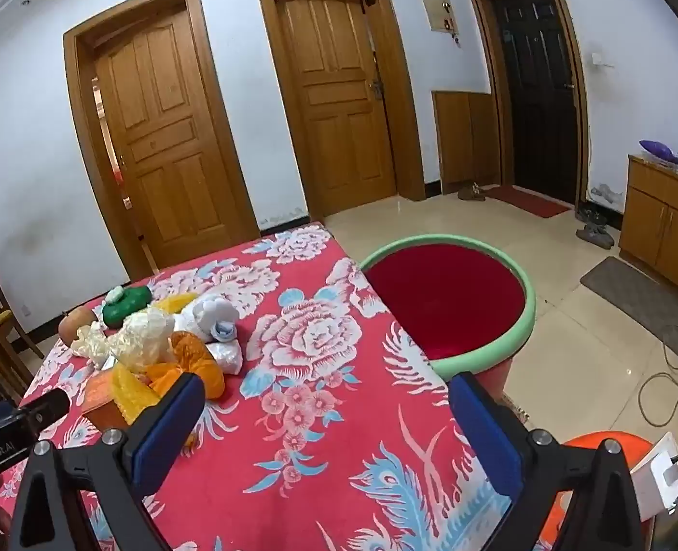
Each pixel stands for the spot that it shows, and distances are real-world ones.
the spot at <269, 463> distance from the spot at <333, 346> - 12 centimeters.
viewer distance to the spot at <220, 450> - 18 centimeters.
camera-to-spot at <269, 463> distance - 16 centimeters.
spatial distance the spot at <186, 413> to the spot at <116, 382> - 16 centimeters.
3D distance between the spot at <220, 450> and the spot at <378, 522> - 12 centimeters.
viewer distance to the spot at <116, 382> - 17 centimeters.
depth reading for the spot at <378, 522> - 12 centimeters.
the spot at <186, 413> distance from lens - 8 centimeters.
